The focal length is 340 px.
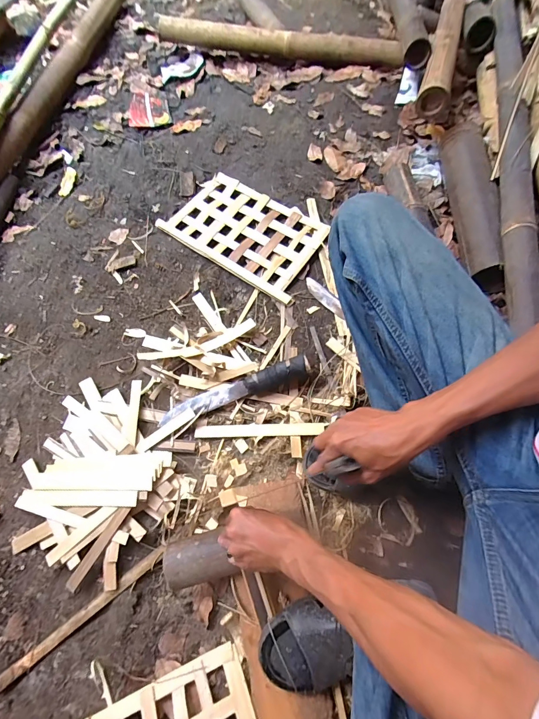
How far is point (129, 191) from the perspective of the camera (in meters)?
0.91

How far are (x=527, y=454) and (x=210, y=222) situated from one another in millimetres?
784

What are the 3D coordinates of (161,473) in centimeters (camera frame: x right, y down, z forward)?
(-19.1, 20.3, 61.2)

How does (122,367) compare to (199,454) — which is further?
(122,367)

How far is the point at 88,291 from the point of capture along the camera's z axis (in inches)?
31.50

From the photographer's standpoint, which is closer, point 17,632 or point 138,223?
point 17,632

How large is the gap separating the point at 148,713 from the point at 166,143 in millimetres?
1230

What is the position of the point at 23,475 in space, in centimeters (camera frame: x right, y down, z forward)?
(-46.8, 22.1, 65.3)

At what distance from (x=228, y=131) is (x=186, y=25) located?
0.36 metres

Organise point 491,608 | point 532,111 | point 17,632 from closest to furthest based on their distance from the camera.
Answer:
point 491,608 → point 17,632 → point 532,111

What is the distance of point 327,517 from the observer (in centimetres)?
58.7

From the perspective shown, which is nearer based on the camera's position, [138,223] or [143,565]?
[143,565]

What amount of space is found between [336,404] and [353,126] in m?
0.82

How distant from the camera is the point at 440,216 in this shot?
0.82 m

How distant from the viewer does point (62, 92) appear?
3.290 ft

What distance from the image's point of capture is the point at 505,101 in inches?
31.46

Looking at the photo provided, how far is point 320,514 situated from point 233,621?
21.0 centimetres

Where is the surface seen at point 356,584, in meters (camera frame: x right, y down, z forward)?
(0.085, 0.220, 0.336)

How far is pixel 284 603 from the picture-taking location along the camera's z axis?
0.52 metres

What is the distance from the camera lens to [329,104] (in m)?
1.01

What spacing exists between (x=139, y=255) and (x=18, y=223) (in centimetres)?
35.1

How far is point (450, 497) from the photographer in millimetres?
586

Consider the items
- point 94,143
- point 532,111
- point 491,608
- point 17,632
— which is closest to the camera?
point 491,608
